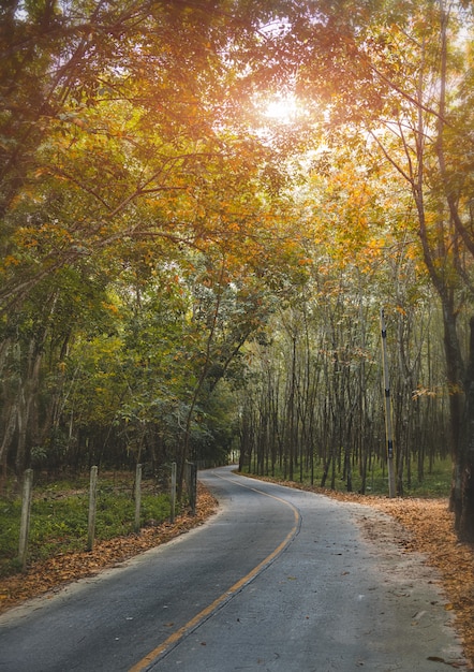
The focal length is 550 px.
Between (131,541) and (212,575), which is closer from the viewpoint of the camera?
(212,575)

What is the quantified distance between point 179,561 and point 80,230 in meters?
6.31

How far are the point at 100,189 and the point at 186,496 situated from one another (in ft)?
44.5

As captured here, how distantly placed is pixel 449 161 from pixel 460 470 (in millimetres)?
6329

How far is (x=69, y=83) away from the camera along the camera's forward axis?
8.08 m

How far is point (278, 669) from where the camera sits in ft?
14.7

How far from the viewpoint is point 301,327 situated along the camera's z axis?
32.2 m

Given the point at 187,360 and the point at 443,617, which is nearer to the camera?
the point at 443,617

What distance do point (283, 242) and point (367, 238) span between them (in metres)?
3.45

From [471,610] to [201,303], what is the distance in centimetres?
1758

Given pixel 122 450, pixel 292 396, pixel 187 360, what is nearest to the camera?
pixel 187 360

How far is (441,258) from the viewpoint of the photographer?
1368cm

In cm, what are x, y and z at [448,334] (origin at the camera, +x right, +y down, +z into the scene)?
(503, -4, 1308)

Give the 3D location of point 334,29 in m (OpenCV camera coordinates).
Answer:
(1.27, -3.99, 7.19)

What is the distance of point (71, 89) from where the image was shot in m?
8.54

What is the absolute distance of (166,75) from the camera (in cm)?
809

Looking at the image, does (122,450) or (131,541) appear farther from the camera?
(122,450)

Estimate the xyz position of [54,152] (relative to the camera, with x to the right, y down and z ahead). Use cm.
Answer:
(-278, -278, 837)

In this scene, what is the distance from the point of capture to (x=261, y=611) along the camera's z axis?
20.2ft

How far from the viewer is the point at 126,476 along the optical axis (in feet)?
123

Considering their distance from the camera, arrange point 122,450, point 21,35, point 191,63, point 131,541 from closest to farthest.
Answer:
point 21,35
point 191,63
point 131,541
point 122,450

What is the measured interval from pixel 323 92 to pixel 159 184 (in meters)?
3.31

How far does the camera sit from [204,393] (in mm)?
22531
